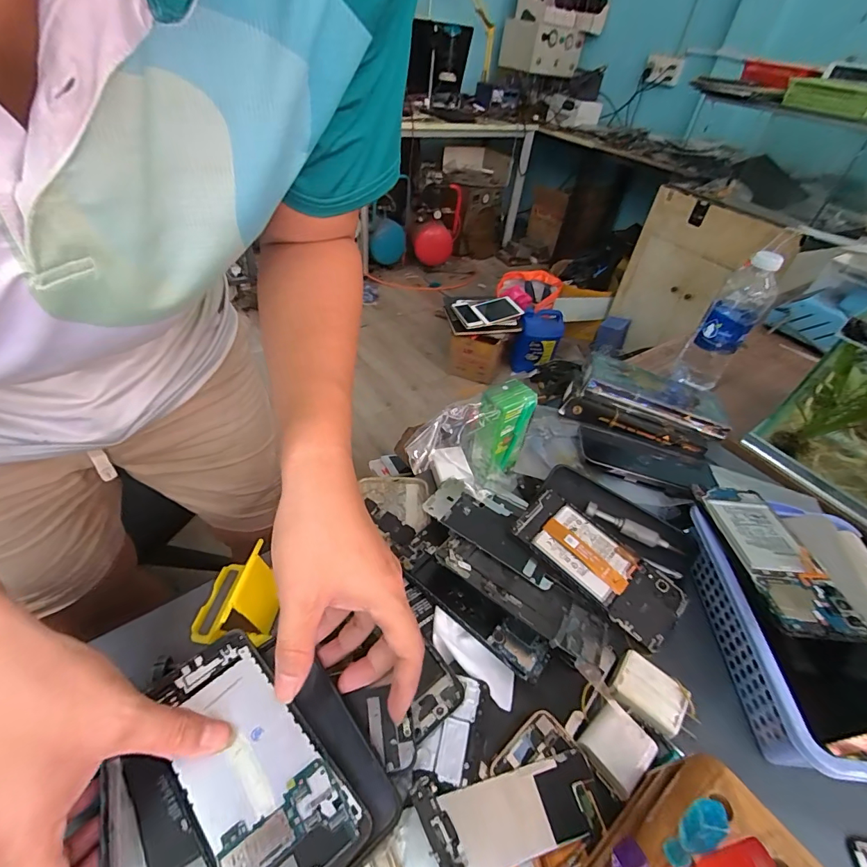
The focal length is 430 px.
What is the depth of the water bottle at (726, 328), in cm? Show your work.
Opposite edges: (778, 253), (685, 384)
Real span: about 22.6 cm
Span in pixels = sqrt((778 - 685)^2 + (384 - 253)^2) = 161 px
Distance from the camera = focal length * real span / span in pixels = 430 * 22.6 / 161 = 60.4 cm
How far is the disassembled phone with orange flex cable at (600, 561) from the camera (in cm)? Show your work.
Opposite edges: (530, 508), (674, 627)
Real span: about 17.8 cm
Span in pixels = sqrt((674 - 530)^2 + (627 - 508)^2) = 187 px
Distance from the camera = focal length * real span / span in pixels = 430 * 17.8 / 187 = 40.9 cm
